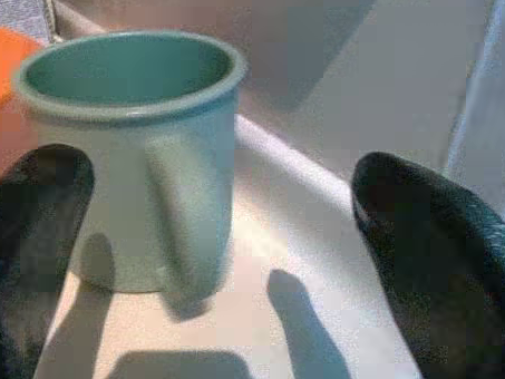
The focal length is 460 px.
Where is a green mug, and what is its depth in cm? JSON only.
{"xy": [176, 178], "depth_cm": 14.3}
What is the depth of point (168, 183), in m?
0.144
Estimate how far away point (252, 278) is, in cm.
18.0
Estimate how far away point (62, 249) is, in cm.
8.3
